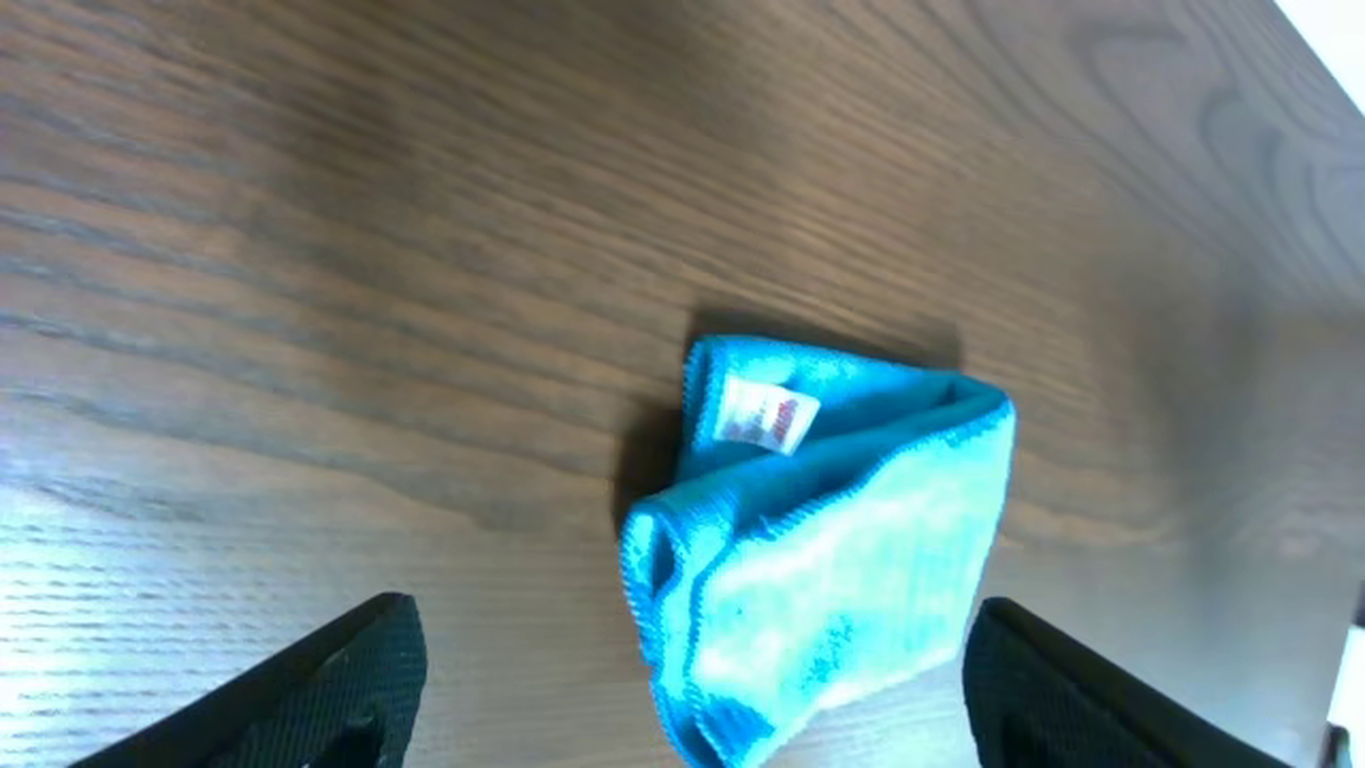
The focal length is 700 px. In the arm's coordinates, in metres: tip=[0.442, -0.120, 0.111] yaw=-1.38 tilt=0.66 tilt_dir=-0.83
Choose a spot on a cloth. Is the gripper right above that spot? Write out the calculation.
Cloth: pixel (803, 555)
Where the gripper would land: (445, 458)
Gap right in the image ≈ 0.095 m
Gap up in the image ≈ -0.034 m
Image right, in the arm's axes = (cos(yaw), sin(yaw)) = (cos(-1.38), sin(-1.38)) = (0.190, -0.982)
Image up, in the arm's axes = (-sin(yaw), cos(yaw)) = (0.982, 0.190)
Move = gap right * image right + gap up * image up = 0.095 * (0.190, -0.982) + (-0.034) * (0.982, 0.190) = (-0.015, -0.100) m
New position = tip + move = (0.442, -0.120) + (-0.015, -0.100) = (0.427, -0.220) m
Distance to move = sqrt((-0.015)^2 + (-0.100)^2) = 0.101 m
Lined up (within 0.02 m)? 0.101 >= 0.02, so no
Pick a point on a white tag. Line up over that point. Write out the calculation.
White tag: pixel (764, 417)
Where the gripper would land: (445, 458)
Gap right in the image ≈ 0.093 m
Gap up in the image ≈ 0.007 m
Image right, in the arm's axes = (cos(yaw), sin(yaw)) = (cos(-1.38), sin(-1.38)) = (0.190, -0.982)
Image up, in the arm's axes = (-sin(yaw), cos(yaw)) = (0.982, 0.190)
Move = gap right * image right + gap up * image up = 0.093 * (0.190, -0.982) + 0.007 * (0.982, 0.190) = (0.025, -0.090) m
New position = tip + move = (0.442, -0.120) + (0.025, -0.090) = (0.467, -0.210) m
Distance to move = sqrt(0.025^2 + (-0.090)^2) = 0.093 m
Lined up to begin with (within 0.02 m)? 0.093 >= 0.02, so no
